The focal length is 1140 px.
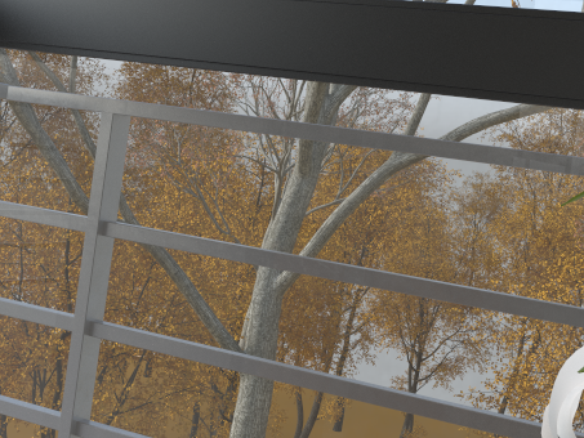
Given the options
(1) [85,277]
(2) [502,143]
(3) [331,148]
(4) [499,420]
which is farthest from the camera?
(3) [331,148]

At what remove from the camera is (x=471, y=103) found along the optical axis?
10.8 ft

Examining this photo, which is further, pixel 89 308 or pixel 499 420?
pixel 89 308

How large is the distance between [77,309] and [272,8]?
5.10 metres

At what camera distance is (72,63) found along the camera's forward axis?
1379cm

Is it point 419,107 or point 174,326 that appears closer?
point 419,107

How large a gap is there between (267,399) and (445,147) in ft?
31.3

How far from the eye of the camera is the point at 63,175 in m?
13.5

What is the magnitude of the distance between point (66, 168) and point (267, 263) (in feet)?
26.6

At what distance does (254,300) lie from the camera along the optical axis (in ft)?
46.6

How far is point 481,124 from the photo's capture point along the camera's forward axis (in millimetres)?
12406

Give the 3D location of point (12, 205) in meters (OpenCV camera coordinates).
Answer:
(-1.55, -0.08, 6.31)

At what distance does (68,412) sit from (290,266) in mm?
1400

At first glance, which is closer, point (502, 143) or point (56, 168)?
point (502, 143)

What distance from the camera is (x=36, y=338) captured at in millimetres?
37331

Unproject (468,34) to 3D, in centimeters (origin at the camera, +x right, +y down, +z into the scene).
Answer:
(18, -19, 115)

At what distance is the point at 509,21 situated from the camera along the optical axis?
1.13 metres

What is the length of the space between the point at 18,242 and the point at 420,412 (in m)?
34.3

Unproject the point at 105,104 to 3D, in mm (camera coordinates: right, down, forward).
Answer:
(-1024, -625, 6221)

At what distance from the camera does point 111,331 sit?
6091 millimetres

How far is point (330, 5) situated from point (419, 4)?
10 cm

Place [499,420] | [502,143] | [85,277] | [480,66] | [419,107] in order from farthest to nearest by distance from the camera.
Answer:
[419,107] → [85,277] → [499,420] → [502,143] → [480,66]

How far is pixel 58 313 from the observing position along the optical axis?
6.09 metres
